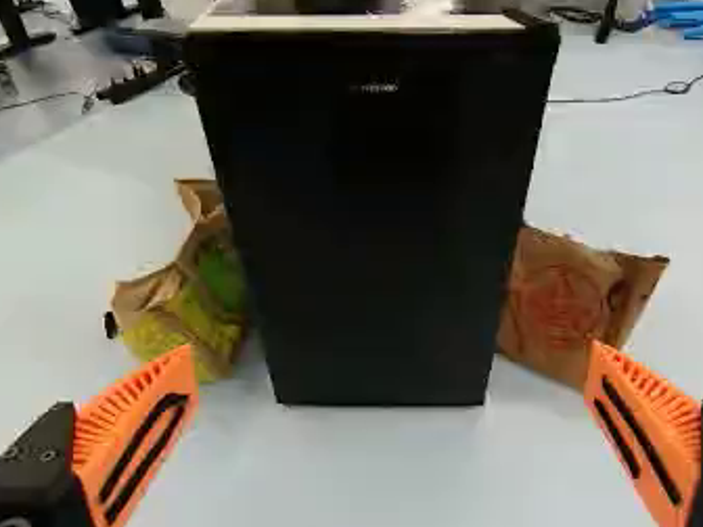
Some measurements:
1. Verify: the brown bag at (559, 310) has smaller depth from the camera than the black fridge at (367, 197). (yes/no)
no
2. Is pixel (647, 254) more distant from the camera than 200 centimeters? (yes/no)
no
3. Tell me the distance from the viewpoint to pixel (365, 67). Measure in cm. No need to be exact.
60 centimeters
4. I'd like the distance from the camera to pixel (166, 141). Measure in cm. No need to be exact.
207 centimeters
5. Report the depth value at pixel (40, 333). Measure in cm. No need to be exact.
133 centimeters
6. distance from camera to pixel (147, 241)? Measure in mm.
1589 millimeters
